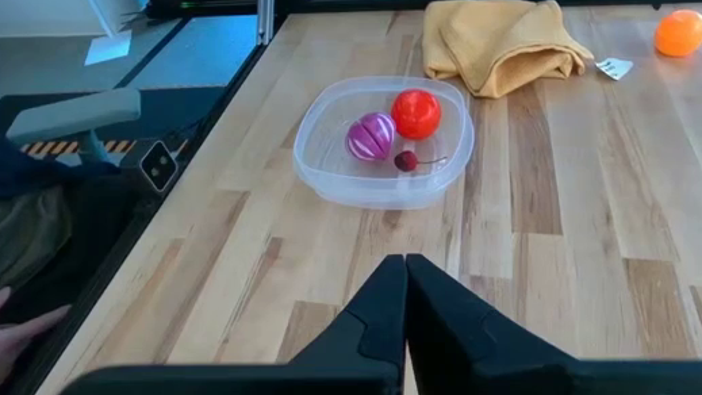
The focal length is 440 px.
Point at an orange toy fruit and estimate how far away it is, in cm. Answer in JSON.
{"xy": [681, 31], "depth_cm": 54.7}
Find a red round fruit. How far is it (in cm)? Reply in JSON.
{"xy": [417, 114], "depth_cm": 45.8}
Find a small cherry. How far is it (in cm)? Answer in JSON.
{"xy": [407, 161], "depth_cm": 44.8}
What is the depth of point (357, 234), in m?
0.419
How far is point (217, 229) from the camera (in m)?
0.441
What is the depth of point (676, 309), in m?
0.334
